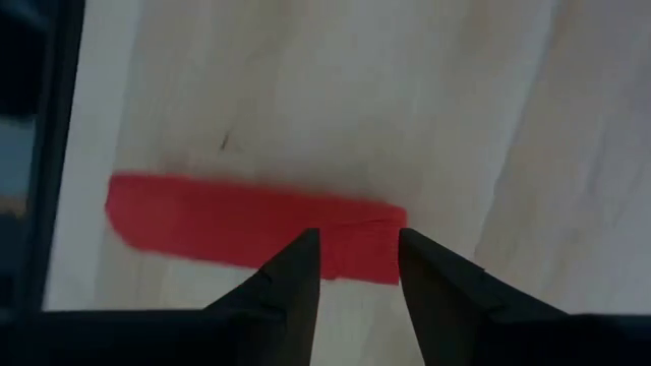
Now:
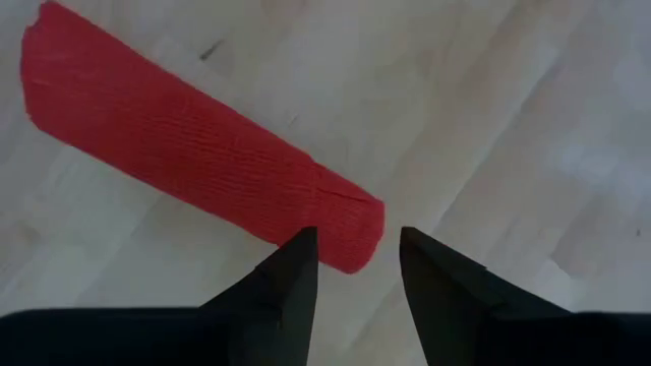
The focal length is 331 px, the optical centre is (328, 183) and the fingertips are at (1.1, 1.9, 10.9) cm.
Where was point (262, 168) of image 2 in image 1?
[286, 219]
